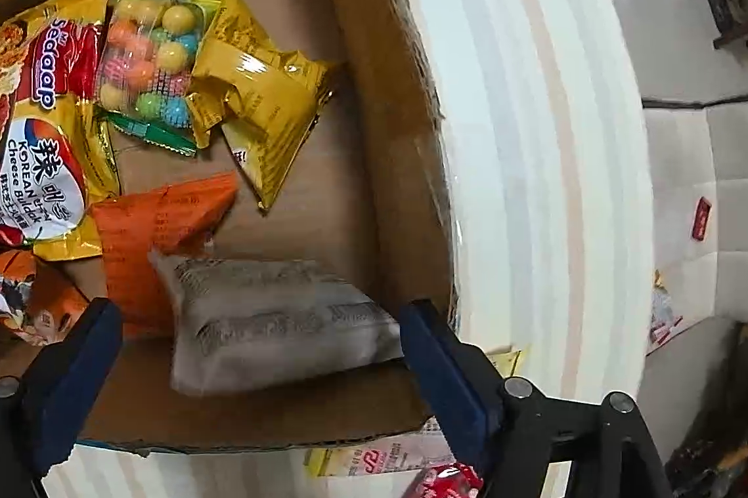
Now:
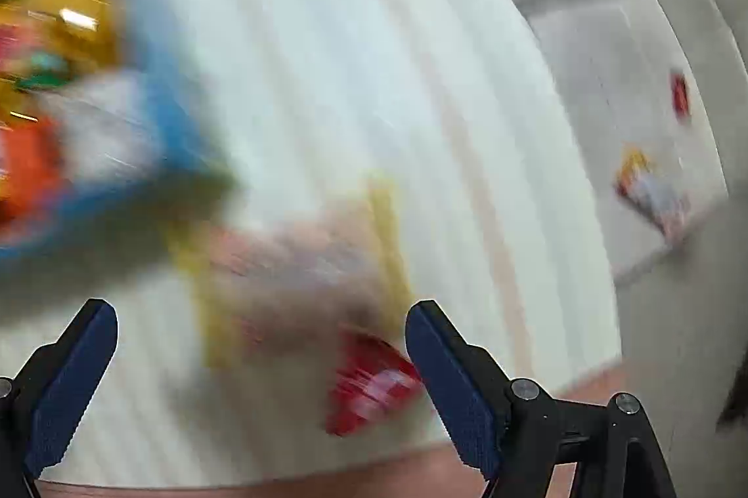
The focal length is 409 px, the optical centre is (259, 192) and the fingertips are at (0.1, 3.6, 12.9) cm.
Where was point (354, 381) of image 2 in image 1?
[440, 493]
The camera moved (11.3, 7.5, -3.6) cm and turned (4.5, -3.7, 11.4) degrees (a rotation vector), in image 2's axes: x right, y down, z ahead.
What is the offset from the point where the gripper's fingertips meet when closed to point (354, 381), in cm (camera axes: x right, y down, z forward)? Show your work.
Match in image 1: (440, 493)
Lens distortion: too large to triangulate
Estimated depth ≈ 19.7 cm
Right of the camera ≈ 5.1 cm
Down from the camera ≈ 10.1 cm
From the fingertips = (right, down, depth) - fingertips = (5.1, 10.1, 19.7) - (0.1, 3.6, 12.9) = (5.0, 6.5, 6.8) cm
Would the fingertips close on that exact spot? no
